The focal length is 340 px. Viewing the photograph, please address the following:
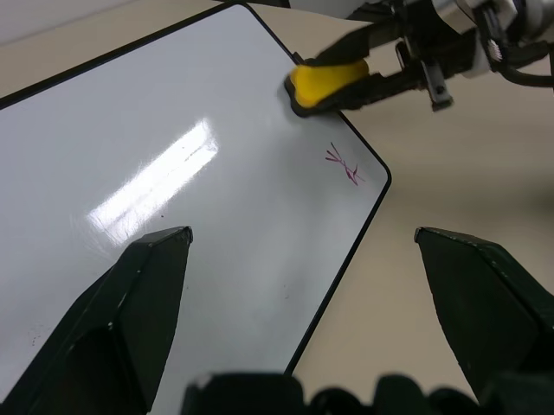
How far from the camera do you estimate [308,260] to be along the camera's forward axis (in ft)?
0.738

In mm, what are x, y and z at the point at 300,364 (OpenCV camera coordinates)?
(14, 91, 198)

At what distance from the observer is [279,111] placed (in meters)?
0.246

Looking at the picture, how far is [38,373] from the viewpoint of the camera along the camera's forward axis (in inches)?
2.11

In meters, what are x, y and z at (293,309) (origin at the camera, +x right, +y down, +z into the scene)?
(0.010, 0.062, 0.210)

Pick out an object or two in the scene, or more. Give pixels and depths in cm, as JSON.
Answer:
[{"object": "drawings", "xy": [344, 165], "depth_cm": 26.4}]

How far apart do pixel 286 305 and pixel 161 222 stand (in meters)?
0.090

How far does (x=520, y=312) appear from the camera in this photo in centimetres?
6.2

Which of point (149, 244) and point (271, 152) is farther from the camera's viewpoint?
point (271, 152)

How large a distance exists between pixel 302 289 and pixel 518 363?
158 millimetres

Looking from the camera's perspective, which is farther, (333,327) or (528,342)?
(333,327)

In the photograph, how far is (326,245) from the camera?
235 millimetres

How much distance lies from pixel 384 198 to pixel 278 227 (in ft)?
0.375

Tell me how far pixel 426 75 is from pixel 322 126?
80 mm

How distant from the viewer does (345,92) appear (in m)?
0.236

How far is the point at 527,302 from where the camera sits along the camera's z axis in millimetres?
62

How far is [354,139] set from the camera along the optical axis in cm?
28.0

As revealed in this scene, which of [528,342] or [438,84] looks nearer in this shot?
[528,342]
